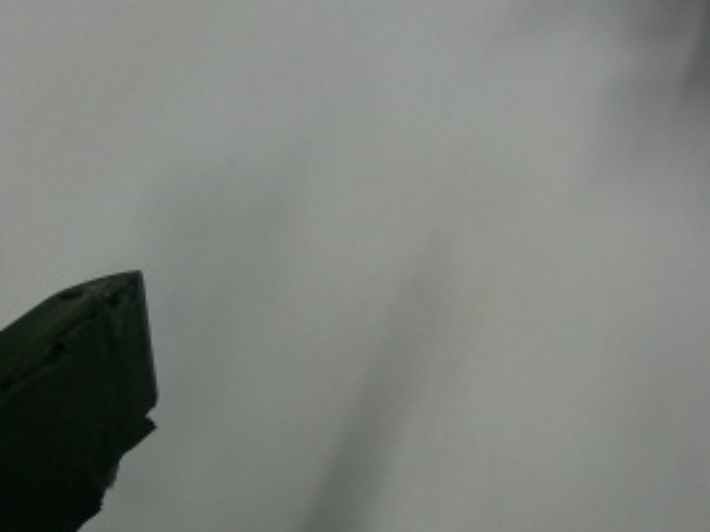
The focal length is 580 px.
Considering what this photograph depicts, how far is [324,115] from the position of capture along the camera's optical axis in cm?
26.5

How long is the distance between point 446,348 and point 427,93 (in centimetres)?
12.2

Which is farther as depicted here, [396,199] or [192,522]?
[396,199]

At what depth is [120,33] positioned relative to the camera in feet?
0.916

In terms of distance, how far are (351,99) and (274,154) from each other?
0.045 meters

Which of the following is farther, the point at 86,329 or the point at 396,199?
the point at 396,199

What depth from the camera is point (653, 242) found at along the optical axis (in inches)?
9.58

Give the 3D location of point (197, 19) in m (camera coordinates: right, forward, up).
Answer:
(-0.076, 0.283, 0.119)

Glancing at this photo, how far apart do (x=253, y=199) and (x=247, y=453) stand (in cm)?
10.4

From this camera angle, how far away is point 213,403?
21.7cm

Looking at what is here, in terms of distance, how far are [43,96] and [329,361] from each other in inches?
6.98

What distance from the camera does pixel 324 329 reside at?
8.98 inches

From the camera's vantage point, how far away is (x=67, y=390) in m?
0.068

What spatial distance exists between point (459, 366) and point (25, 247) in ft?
0.595

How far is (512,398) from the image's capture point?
0.219m

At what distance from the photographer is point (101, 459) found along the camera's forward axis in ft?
0.242

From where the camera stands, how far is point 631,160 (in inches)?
10.18

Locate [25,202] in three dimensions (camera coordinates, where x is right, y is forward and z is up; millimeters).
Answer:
(-137, 246, 26)

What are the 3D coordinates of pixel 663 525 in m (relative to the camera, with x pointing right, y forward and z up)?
(0.113, 0.203, -0.095)

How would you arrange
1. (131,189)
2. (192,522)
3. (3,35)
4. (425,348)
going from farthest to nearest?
(3,35)
(131,189)
(425,348)
(192,522)

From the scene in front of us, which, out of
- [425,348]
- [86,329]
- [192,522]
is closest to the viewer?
[86,329]

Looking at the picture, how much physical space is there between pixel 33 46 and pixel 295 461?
226mm

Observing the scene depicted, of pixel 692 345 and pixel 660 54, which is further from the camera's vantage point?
pixel 660 54
